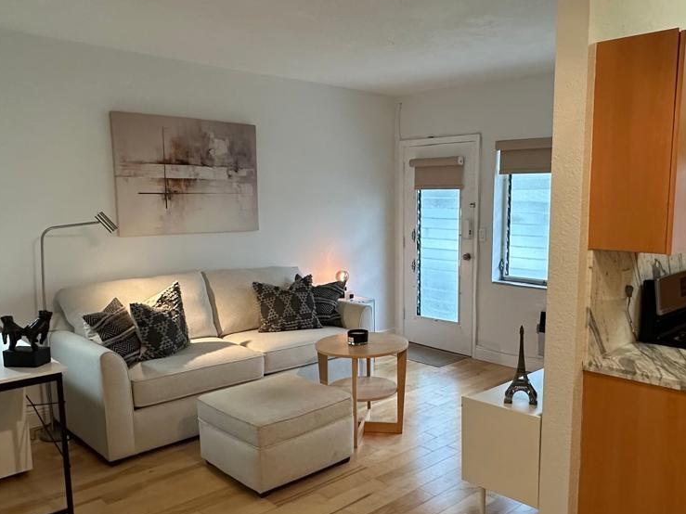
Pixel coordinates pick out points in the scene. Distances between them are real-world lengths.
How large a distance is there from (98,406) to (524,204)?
3530mm

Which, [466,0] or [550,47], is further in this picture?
[550,47]

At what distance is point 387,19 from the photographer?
3.38 meters

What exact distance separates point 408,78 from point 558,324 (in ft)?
11.0

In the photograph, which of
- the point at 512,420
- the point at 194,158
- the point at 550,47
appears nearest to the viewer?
the point at 512,420

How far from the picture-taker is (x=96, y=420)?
3542mm

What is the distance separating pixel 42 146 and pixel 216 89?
1331 millimetres

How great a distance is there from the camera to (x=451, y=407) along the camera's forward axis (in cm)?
414

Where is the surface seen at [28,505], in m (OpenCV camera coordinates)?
(-1.53, 1.25, 3.09)

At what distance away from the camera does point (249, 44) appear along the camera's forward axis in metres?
4.06

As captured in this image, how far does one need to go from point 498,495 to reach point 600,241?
1.47 metres

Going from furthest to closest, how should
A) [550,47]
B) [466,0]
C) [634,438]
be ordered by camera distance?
[550,47] > [466,0] > [634,438]

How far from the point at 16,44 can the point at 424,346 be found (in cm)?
408

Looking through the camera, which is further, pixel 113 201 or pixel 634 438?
pixel 113 201

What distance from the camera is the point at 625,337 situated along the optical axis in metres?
2.40

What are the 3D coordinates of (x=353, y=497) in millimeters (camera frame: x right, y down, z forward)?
(75, 1248, 2957)

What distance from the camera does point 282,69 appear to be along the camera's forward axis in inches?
190

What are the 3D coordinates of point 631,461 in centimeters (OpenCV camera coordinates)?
(112, 79, 206)

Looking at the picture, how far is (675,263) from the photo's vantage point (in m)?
2.78

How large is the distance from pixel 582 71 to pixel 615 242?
0.65 metres

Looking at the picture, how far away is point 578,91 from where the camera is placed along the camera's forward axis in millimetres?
2116

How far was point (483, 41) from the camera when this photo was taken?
3.75 m
